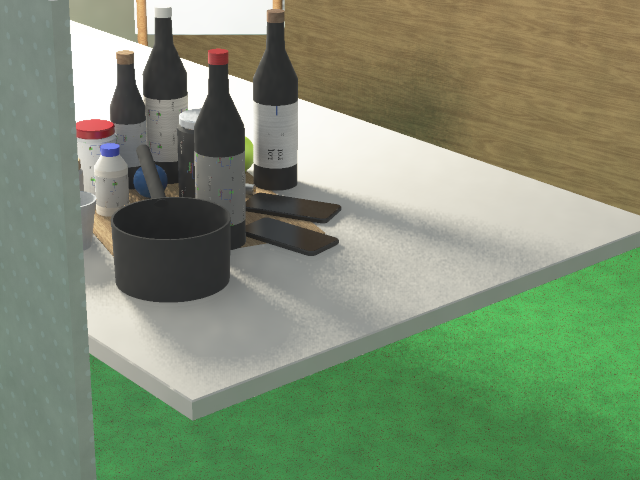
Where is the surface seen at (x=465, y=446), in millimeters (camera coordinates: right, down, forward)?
(333, 473, 3144)

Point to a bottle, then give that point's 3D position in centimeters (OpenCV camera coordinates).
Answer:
(164, 94), at (-26.1, -24.4, 230.0)

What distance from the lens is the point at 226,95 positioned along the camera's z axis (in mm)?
2022

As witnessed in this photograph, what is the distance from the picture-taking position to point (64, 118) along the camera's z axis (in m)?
1.405

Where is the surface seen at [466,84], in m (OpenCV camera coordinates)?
(0.501, -0.532, 4.689)

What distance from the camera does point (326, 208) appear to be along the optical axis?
2.237 m

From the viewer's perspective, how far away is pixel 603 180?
174.05 inches

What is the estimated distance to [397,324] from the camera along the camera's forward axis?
1.861 meters

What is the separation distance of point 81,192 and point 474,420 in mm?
1453

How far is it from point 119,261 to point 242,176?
250mm

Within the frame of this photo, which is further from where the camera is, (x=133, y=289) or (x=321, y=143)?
(x=321, y=143)

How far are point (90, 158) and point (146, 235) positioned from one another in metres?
0.278

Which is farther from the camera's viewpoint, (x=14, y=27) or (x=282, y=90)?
(x=282, y=90)

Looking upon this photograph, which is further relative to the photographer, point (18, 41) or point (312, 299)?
point (312, 299)

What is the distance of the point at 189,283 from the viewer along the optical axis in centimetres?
190.5

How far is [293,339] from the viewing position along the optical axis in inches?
71.28

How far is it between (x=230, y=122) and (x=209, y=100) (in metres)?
0.045

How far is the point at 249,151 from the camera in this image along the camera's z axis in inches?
93.85
